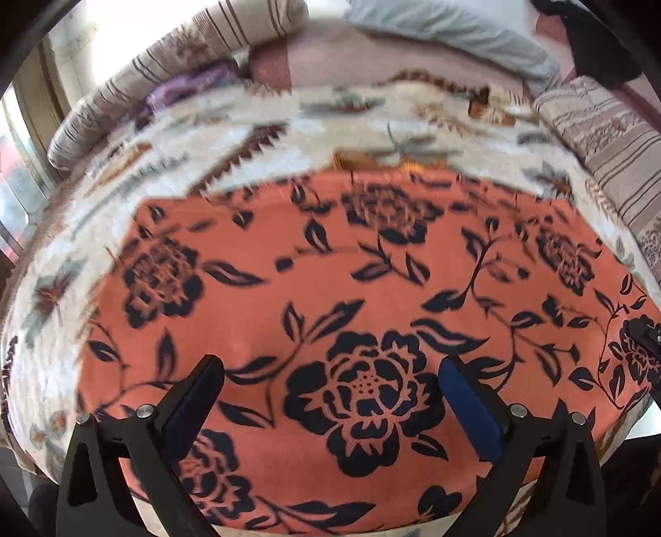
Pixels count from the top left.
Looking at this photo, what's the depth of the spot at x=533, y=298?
13.1 cm.
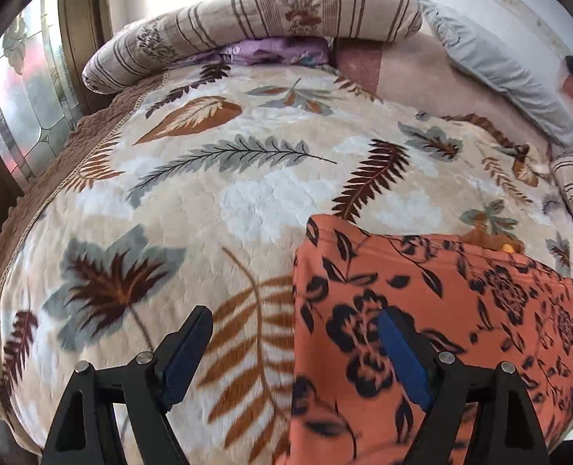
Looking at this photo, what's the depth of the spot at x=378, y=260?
18.3 cm.
